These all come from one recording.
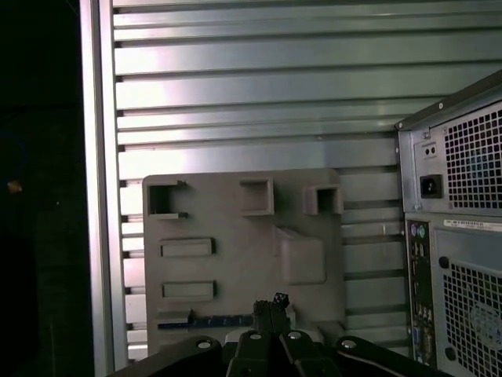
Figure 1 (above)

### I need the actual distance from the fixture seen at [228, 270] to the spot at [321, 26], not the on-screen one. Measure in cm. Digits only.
29.7

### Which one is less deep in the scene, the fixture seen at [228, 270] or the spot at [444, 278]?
spot at [444, 278]

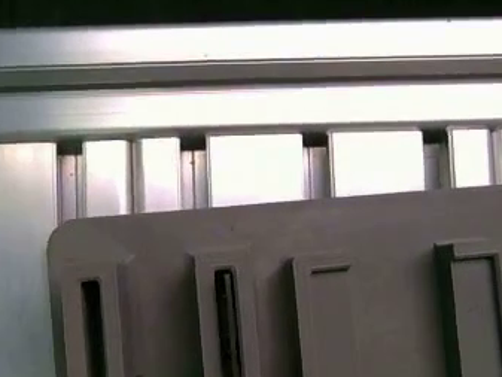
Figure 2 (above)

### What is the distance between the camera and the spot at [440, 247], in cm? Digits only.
18.7

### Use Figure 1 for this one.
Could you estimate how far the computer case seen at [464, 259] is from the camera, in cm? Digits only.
25.3

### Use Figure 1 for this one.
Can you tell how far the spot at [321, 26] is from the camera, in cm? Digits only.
35.7

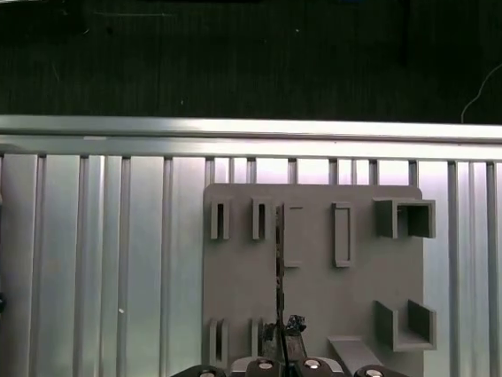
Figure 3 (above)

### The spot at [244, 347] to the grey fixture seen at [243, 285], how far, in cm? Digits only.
5.7

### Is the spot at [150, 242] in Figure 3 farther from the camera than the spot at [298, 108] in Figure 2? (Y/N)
Y

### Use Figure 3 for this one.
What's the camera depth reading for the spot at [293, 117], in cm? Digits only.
113.5

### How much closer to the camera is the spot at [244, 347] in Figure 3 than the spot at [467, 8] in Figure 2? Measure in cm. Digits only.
77.7

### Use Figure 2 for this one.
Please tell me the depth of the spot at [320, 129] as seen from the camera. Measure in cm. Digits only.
19.7

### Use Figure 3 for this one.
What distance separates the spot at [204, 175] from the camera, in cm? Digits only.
33.4

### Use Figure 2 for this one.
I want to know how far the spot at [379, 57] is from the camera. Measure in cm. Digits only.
20.2

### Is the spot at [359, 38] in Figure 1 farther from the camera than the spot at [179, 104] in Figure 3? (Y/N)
N

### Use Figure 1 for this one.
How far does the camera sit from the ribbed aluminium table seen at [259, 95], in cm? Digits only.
35.3

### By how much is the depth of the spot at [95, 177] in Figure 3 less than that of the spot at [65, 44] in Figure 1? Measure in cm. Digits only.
82.3

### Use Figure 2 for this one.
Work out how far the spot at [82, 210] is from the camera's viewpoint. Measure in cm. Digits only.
18.6

